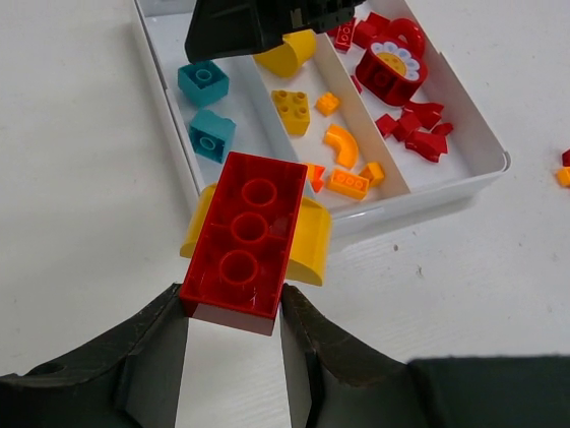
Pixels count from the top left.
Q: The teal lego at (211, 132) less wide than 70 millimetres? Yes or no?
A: yes
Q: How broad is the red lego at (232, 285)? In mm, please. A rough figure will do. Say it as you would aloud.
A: thirty-two millimetres
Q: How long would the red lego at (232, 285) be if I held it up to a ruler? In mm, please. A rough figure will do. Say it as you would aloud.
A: sixty-five millimetres
